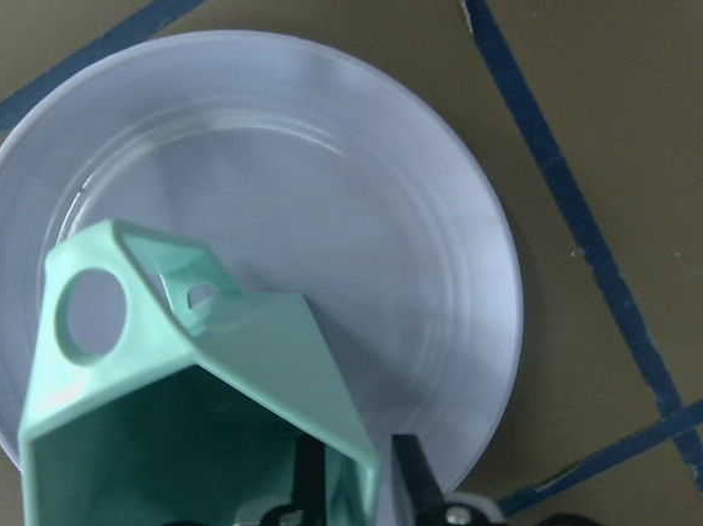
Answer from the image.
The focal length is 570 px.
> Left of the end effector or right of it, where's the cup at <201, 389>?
Left.
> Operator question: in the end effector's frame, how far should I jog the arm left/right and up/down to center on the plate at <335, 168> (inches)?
Left by 0.2 inches, then up by 3.5 inches.
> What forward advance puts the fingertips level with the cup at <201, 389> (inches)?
About 2.4 inches.
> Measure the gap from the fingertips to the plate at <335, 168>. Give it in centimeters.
About 10.6 centimeters.
